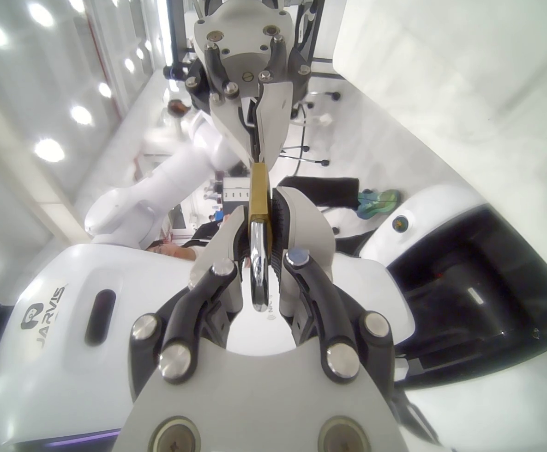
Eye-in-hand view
camera range to the lock located at [261, 193] (metres): 0.10
camera-to-spot at pixel [132, 40] distance (metres): 3.86
spatial distance the spot at pixel [67, 95] to the lock located at [261, 193] (metres): 4.72
the spot at pixel [489, 307] depth (from camera) (metres): 0.51
the spot at pixel [108, 165]/the spot at pixel [479, 356] closer to camera: spot at pixel [479, 356]
the spot at pixel [365, 125] depth estimate (metres): 1.31
the spot at pixel [108, 165]–the spot at pixel [306, 166] distance (metres): 3.76
